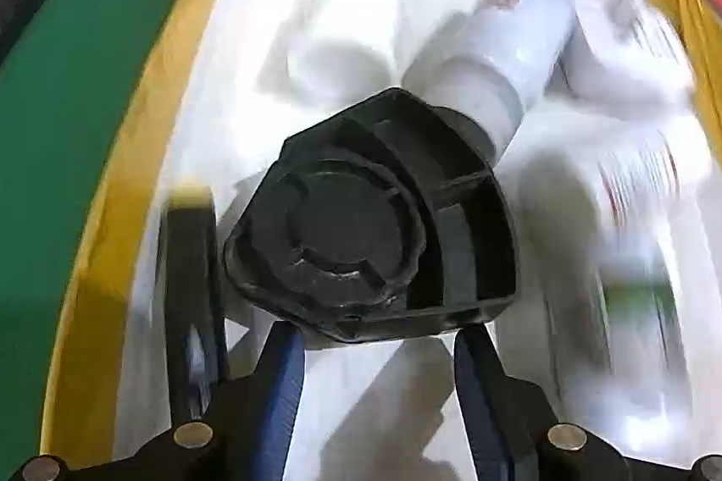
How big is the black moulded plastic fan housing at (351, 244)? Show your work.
Actual size ≈ 6.0 cm
Edge pixels: (244, 295), (494, 178)
Size in the image = √((494 - 244)² + (295 - 178)²) = 276 px
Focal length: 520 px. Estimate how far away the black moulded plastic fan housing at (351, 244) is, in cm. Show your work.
Distance from the camera = focal length · actual size / size in the image = 520 · 6.0 / 276 = 11.3 cm
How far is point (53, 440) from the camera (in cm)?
8.1
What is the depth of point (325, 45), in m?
0.139
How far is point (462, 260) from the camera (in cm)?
10.9
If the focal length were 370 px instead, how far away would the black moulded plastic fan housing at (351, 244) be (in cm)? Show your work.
Distance from the camera = focal length · actual size / size in the image = 370 · 6.0 / 276 = 8.0 cm
